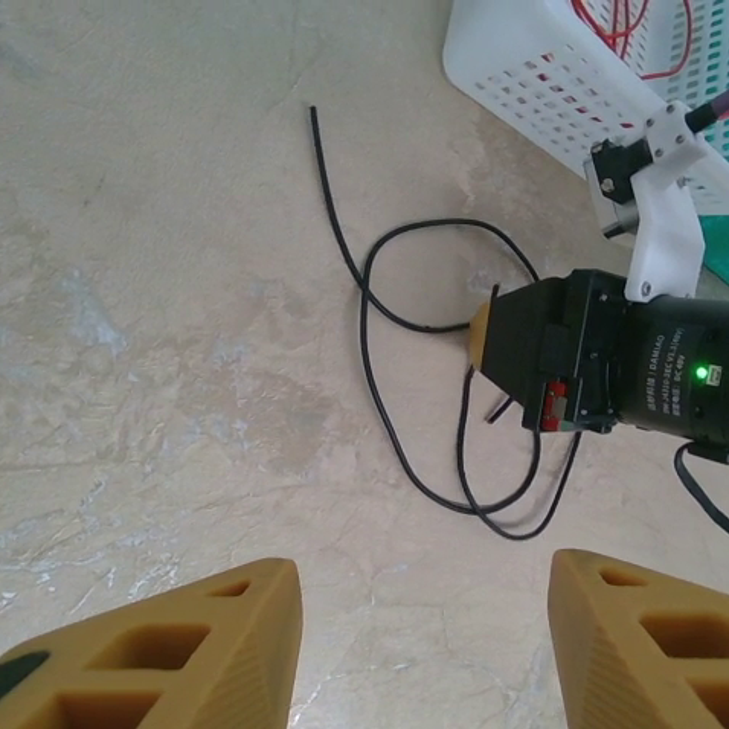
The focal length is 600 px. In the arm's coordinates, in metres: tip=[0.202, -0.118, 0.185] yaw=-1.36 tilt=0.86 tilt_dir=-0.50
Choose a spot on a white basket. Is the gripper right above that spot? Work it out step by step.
White basket: pixel (523, 57)
Spot straight below the gripper: (148, 505)
Error right in the image ≈ 0.138 m
Error up in the image ≈ 0.211 m
Image right, in the arm's axes = (cos(yaw), sin(yaw)) = (cos(-1.36), sin(-1.36)) = (0.209, -0.978)
Image up, in the arm's axes = (-sin(yaw), cos(yaw)) = (0.978, 0.209)
Move = error right × image right + error up × image up = 0.138 × (0.209, -0.978) + 0.211 × (0.978, 0.209) = (0.235, -0.091) m
New position = tip + move = (0.202, -0.118) + (0.235, -0.091) = (0.437, -0.209) m
Length of the move = √(0.235² + (-0.091)²) = 0.252 m
Lined up (within 0.02 m)? 0.252 ≥ 0.02, so no
